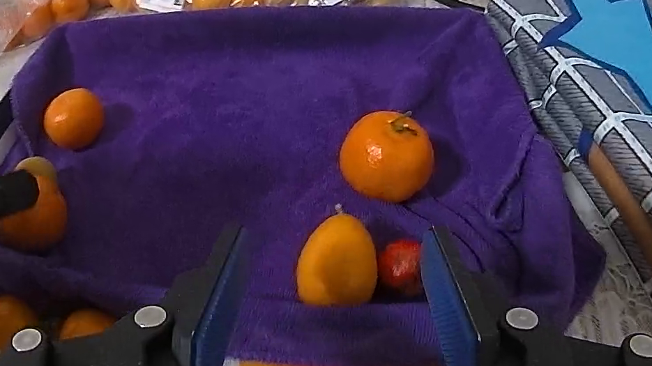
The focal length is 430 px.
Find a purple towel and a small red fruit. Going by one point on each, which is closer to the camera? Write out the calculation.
Purple towel: at (259, 98), depth ≈ 26.4 cm
Small red fruit: at (399, 265), depth ≈ 16.1 cm
Depths: 16.1 < 26.4
Answer: small red fruit
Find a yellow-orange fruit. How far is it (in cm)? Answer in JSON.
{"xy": [337, 260], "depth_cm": 15.6}
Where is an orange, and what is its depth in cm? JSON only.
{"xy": [39, 213], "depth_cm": 16.9}
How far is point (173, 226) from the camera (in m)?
0.20
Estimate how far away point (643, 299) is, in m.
0.15
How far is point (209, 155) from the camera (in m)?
0.23
